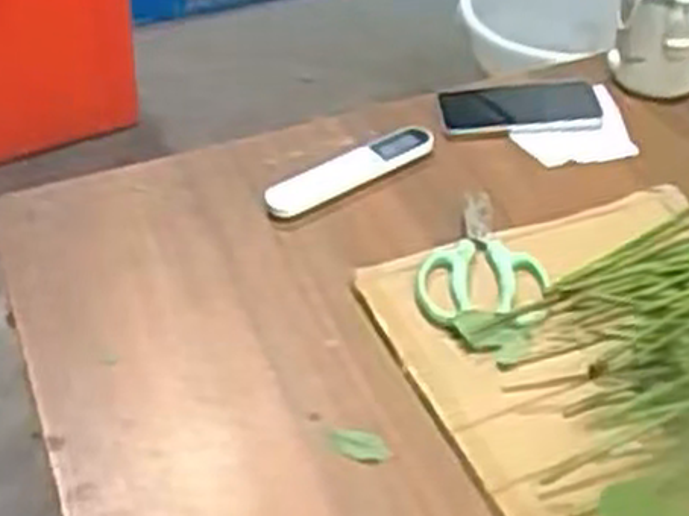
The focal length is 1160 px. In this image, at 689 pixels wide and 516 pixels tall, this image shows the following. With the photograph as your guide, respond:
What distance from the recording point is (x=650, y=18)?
1.219 metres

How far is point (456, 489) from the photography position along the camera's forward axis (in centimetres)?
79.8

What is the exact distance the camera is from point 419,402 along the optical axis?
0.852 metres

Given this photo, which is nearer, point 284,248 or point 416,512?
point 416,512

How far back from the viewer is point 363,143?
1.101m

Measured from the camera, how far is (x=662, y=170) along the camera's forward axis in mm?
1132

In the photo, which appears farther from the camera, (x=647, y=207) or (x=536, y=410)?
(x=647, y=207)

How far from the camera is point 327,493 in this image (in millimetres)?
806

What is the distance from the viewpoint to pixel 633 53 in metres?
1.239

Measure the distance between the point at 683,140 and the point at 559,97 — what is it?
0.131m

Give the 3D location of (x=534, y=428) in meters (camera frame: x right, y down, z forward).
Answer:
(0.135, 0.120, 0.842)

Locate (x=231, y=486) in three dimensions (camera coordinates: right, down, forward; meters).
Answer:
(-0.077, 0.154, 0.808)

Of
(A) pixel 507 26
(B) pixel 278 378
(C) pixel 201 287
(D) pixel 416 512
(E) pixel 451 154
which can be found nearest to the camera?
(D) pixel 416 512

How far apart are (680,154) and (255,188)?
42.5 cm

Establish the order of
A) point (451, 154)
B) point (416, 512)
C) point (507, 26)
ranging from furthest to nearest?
point (507, 26)
point (451, 154)
point (416, 512)

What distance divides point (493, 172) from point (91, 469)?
494 millimetres

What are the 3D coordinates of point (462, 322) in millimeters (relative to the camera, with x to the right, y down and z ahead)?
(90, 49, 905)

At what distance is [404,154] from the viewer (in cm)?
111.4

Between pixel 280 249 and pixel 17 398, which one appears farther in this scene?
pixel 17 398

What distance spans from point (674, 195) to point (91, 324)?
53.7cm

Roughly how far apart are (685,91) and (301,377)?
1.991 feet

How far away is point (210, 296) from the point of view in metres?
0.975

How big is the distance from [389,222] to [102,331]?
264 mm
